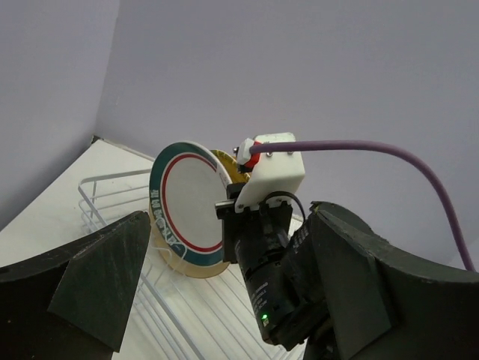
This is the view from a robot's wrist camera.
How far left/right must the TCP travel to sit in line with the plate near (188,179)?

7.6 cm to the left.

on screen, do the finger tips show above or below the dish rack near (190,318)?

Above.

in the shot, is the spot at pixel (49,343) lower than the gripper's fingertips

Yes.

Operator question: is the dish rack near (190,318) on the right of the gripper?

No.

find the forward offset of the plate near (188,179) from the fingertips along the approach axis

About 21.4 cm.

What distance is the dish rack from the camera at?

About 46.9 cm.

